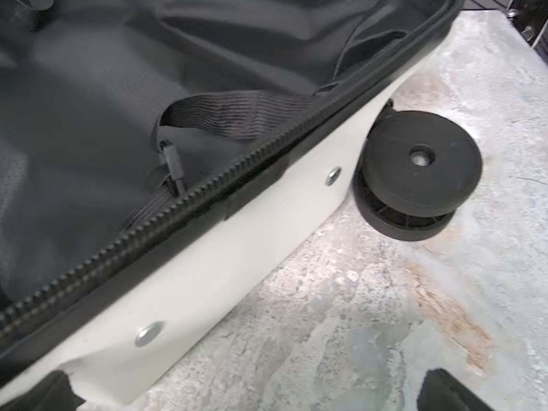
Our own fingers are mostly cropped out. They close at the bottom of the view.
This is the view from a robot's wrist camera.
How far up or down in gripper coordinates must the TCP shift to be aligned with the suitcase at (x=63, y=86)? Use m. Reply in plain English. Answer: The up/down offset of the suitcase at (x=63, y=86) from the tool axis, in the end effector's frame, is 0.036 m up.
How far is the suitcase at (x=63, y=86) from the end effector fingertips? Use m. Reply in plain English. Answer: Distance from the claw tips to the suitcase at (x=63, y=86) is estimated at 0.241 m.
